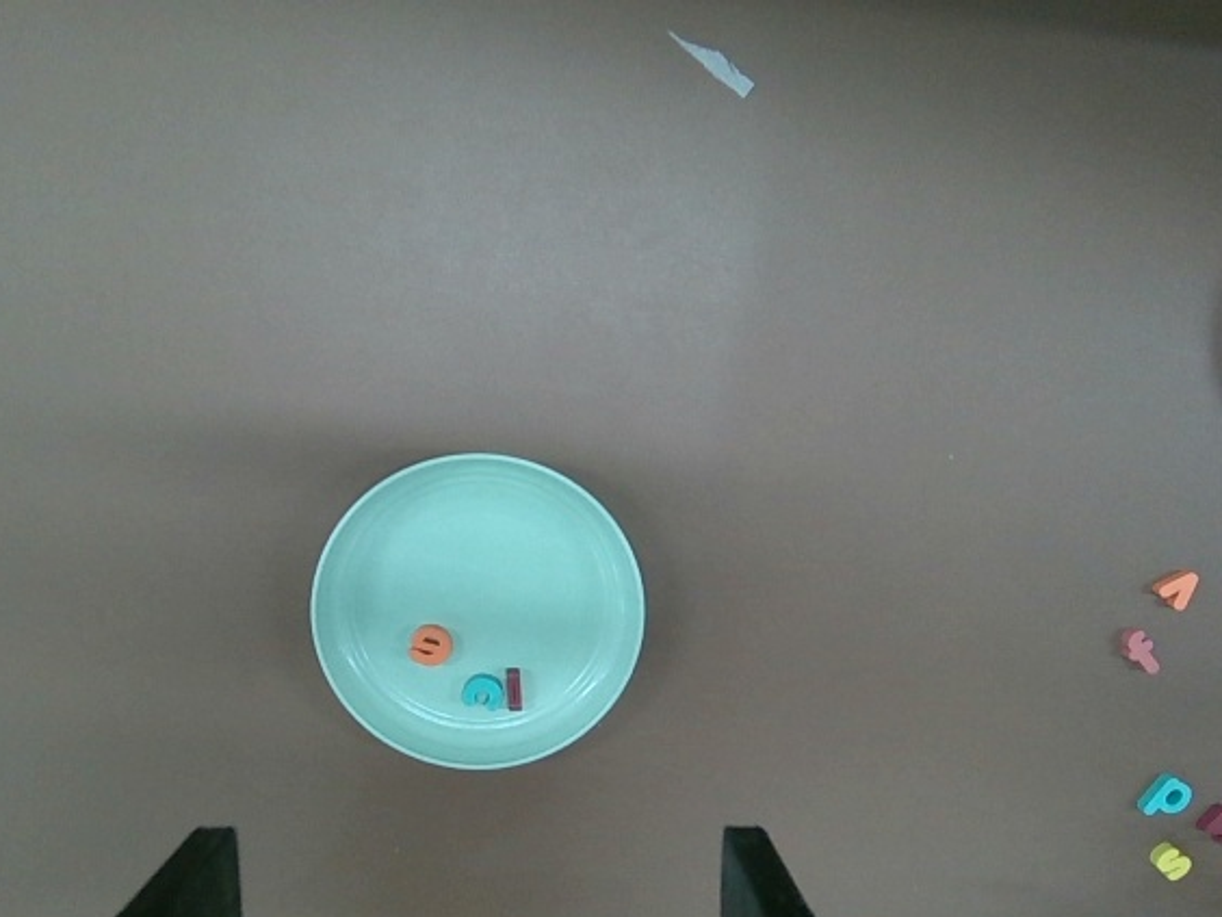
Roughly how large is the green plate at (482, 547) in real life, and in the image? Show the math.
Real size ≈ 19.9 cm
Opposite edges: (310, 612), (644, 612)
Apparent size = 644 − 310 = 334 px
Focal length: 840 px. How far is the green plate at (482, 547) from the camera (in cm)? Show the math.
Depth = focal length × real size / apparent size = 840 × 19.9 / 334 = 50.0 cm
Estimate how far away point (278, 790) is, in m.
0.548
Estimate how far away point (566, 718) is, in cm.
52.5
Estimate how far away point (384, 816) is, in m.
0.554
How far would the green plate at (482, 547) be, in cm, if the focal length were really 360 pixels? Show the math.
Depth = focal length × real size / apparent size = 360 × 19.9 / 334 = 21.4 cm
